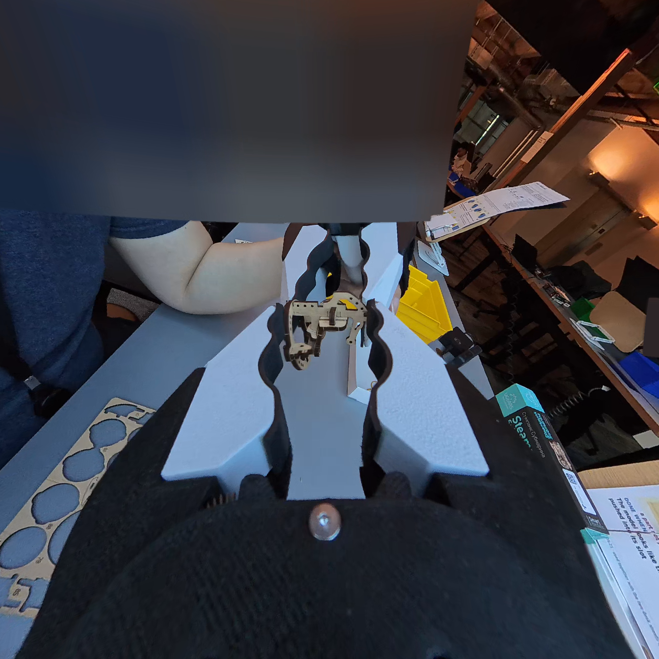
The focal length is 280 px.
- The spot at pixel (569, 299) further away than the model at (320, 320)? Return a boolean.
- True
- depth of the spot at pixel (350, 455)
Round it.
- 40cm
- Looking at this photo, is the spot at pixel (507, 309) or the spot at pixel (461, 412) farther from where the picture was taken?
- The spot at pixel (507, 309)
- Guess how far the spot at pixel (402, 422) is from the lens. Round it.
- 7cm
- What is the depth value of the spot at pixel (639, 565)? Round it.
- 29cm
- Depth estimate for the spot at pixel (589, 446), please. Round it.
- 238cm
